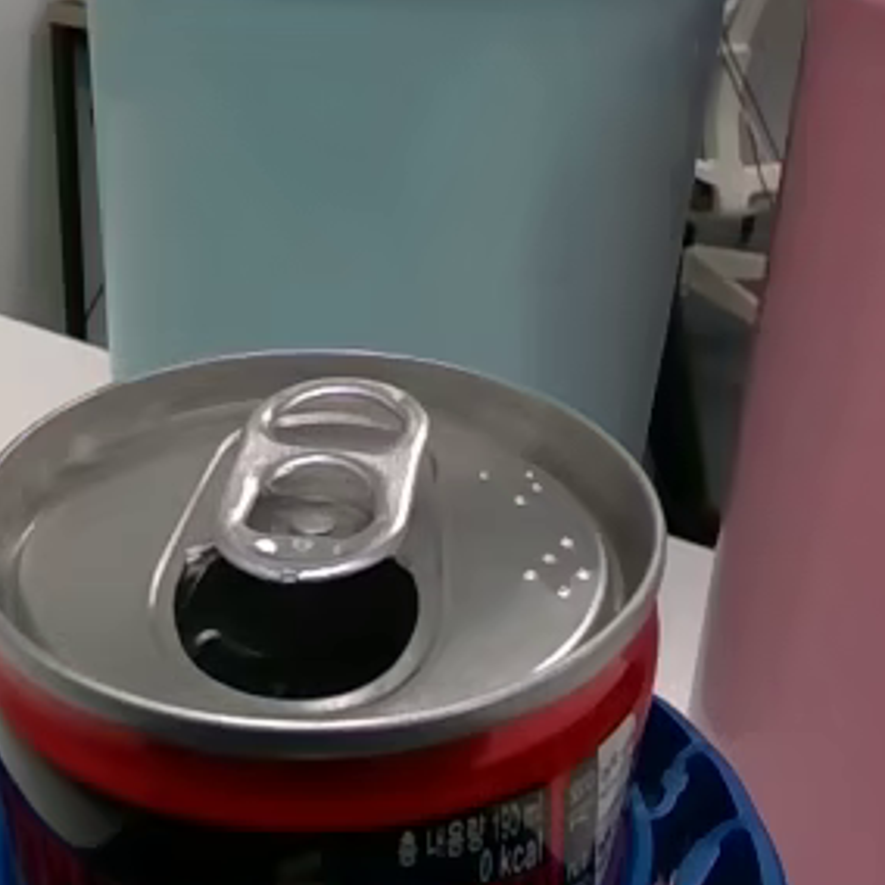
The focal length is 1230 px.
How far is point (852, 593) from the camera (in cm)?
23.6
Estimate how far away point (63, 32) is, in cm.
186.9
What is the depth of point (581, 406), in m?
0.287
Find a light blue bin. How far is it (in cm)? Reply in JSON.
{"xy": [484, 119], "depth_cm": 24.1}
